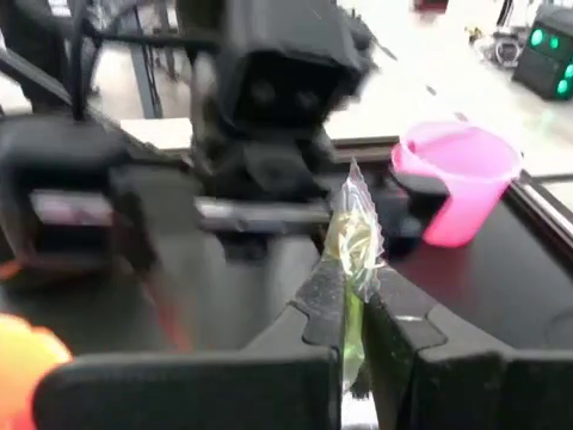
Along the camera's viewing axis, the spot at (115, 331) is 38.6 centimetres out.
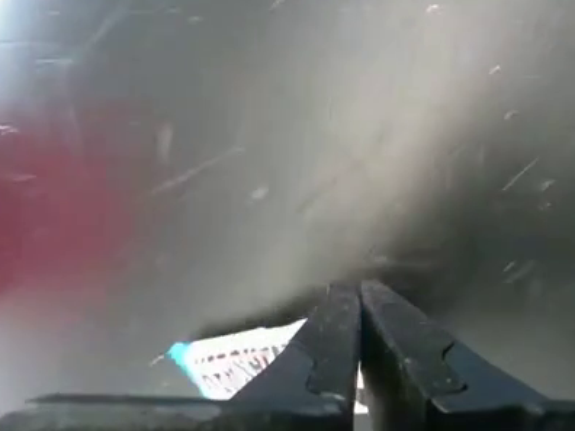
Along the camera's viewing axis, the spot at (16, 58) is 18.1 centimetres out.
